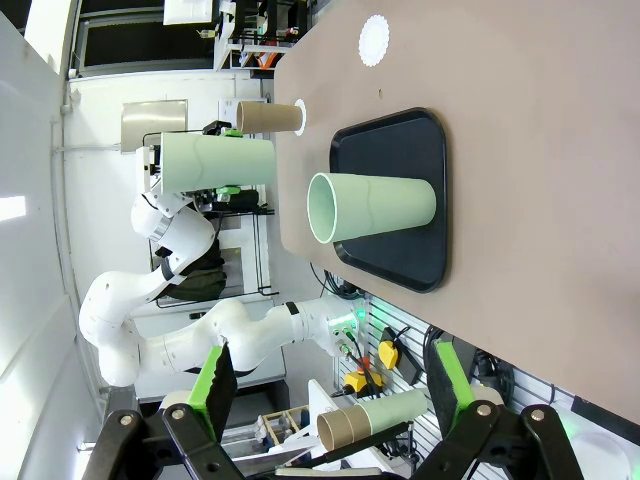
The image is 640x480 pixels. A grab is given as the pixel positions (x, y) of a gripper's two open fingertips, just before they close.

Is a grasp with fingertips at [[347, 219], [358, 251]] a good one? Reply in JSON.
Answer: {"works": true}

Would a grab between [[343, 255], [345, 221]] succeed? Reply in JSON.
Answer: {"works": true}

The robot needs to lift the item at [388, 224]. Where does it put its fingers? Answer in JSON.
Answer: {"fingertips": [[347, 168], [351, 243]]}

